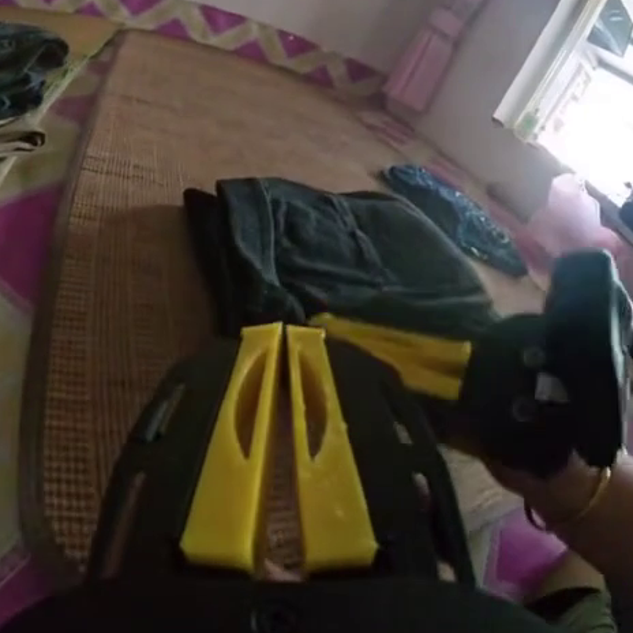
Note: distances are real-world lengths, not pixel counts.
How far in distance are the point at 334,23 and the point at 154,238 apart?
6.944ft

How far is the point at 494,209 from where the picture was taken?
1.450m

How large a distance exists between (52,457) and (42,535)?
52 mm

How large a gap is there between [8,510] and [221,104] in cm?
99.1

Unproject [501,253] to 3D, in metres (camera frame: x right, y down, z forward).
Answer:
(0.439, -0.150, 0.860)

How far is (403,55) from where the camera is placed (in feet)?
6.702

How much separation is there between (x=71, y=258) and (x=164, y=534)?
1.163 feet

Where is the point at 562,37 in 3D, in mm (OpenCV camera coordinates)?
(1258, -1391, 1427)

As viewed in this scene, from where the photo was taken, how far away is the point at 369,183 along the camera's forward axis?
0.898 meters

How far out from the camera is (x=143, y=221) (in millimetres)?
419

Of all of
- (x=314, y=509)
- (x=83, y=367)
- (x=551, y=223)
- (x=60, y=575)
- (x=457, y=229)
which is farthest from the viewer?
(x=551, y=223)

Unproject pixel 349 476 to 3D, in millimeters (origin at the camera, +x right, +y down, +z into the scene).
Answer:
(7, 32, 75)

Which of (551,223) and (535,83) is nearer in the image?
(551,223)

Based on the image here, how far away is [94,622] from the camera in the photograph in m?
0.040

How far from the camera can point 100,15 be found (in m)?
1.349

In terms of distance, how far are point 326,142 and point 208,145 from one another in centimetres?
45.7

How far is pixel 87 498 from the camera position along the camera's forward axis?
20.0 cm

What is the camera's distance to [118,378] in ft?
0.889

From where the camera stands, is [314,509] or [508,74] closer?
[314,509]

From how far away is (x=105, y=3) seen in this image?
131.8 cm

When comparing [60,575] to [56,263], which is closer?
[60,575]

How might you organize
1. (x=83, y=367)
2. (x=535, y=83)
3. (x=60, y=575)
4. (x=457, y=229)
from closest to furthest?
(x=60, y=575) → (x=83, y=367) → (x=457, y=229) → (x=535, y=83)

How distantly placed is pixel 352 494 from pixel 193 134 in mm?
756
